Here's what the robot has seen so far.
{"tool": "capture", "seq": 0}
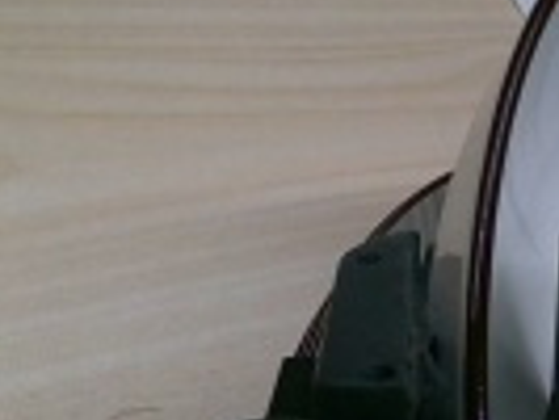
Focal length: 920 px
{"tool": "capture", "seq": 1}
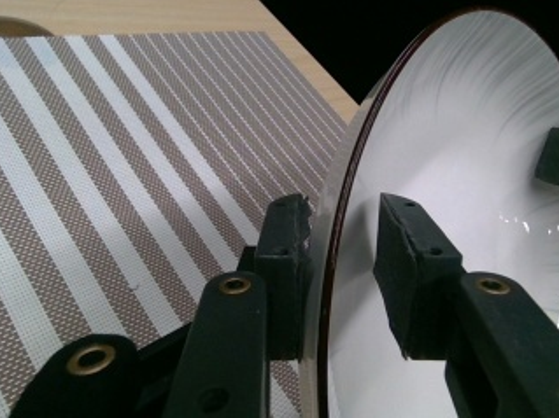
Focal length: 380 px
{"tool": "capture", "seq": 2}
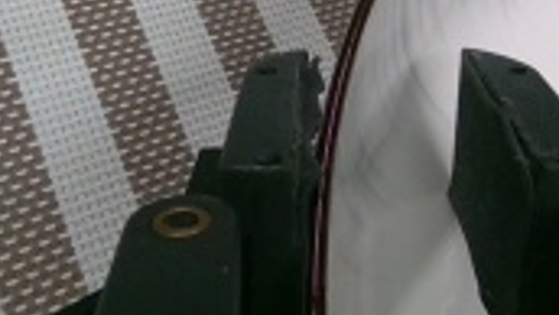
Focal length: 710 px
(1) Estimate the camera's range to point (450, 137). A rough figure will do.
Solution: About 12 centimetres.
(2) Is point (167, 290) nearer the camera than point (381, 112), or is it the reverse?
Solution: I'd say point (167, 290).
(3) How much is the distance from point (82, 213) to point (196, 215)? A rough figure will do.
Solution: Straight line: 5 centimetres.
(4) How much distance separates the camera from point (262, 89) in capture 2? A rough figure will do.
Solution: 9 centimetres, roughly.
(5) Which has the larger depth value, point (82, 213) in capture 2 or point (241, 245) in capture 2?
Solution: That would be point (82, 213) in capture 2.
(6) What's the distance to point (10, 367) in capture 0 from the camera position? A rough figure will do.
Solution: About 17 centimetres.
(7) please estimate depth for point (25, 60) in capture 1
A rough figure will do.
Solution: The camera is 24 centimetres from point (25, 60) in capture 1.
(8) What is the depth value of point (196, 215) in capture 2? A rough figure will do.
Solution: It's roughly 7 centimetres from the lens.
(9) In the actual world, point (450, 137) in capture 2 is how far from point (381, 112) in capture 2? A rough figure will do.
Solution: Close to 2 centimetres.
